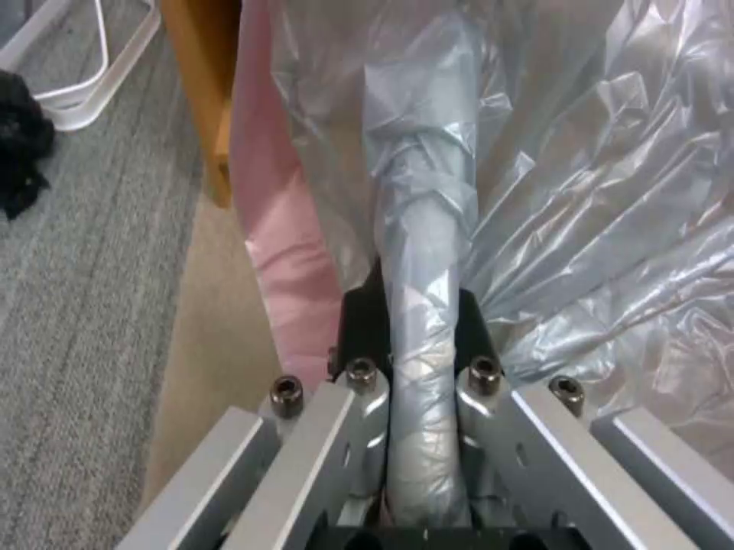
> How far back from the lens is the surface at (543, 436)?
7.4 centimeters.
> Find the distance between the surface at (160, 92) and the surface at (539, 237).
58.0 centimeters.
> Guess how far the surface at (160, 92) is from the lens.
55.3 centimeters.
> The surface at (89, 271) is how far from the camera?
43.2 centimeters.
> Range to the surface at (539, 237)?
15.9 centimeters.
